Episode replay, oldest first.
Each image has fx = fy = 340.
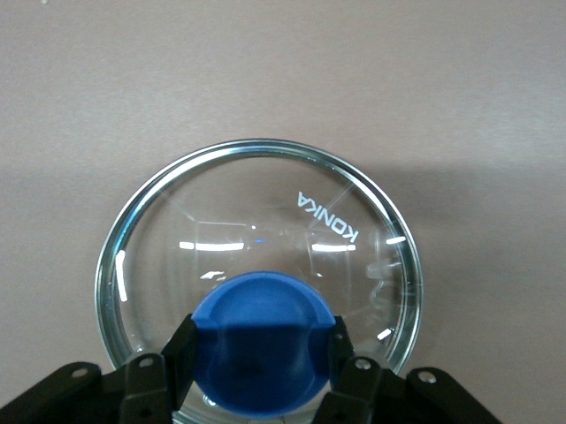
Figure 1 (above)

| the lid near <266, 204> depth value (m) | 0.183 |
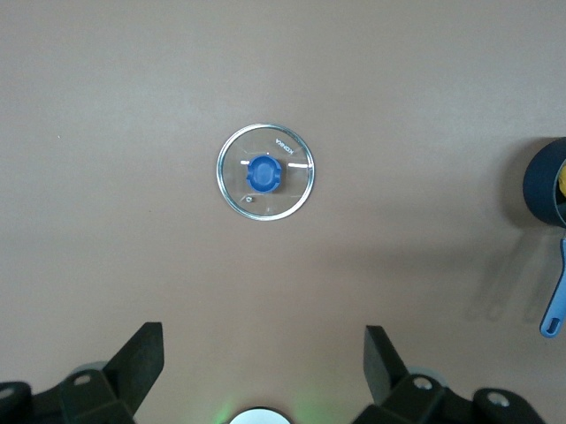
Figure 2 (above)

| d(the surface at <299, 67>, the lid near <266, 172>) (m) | 0.193 |
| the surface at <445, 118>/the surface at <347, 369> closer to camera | surface at <445, 118> |
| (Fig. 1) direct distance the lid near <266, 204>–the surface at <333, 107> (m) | 0.063 |
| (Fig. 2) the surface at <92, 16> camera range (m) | 0.572 |
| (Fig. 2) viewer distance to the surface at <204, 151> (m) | 0.610 |
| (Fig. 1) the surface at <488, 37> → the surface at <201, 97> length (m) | 0.152 |
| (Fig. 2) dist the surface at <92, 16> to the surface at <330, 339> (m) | 0.719 |
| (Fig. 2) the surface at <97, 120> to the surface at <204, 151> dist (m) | 0.195 |
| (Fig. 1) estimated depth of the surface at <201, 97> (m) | 0.180 |
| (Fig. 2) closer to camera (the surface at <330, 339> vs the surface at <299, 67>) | surface at <299, 67> |
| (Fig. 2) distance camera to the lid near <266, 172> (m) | 0.557 |
